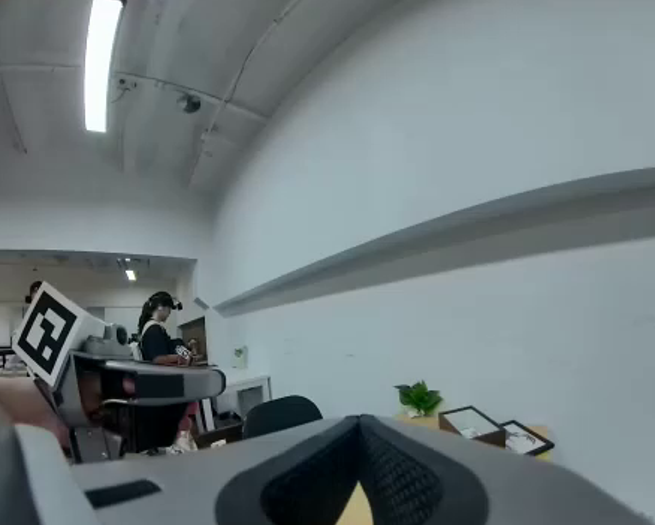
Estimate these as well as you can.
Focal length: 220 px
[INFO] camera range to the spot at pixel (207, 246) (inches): 133.4
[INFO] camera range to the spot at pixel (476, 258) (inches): 28.9
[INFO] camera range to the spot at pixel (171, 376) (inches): 5.8
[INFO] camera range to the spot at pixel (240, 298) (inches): 91.9
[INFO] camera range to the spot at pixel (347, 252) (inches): 42.6
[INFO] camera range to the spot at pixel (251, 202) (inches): 86.1
